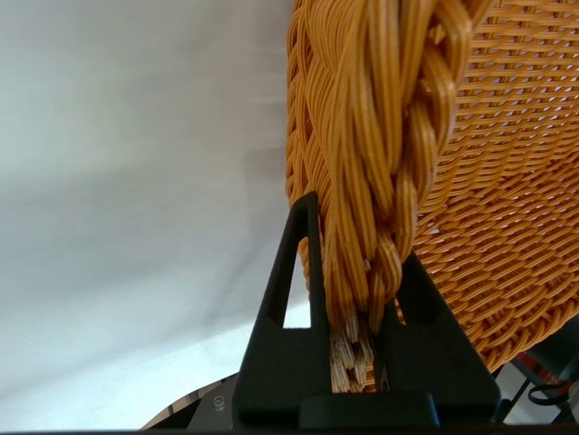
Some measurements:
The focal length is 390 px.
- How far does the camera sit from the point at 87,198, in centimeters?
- Its depth is about 15.2 centimeters.
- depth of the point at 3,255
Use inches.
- I'd say 5.8 inches.
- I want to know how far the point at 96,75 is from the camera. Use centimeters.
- 13.2 centimeters.
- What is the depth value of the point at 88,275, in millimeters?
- The depth is 168 millimeters.
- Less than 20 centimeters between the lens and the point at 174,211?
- Yes
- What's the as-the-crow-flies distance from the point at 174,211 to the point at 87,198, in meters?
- Just about 0.034 meters.
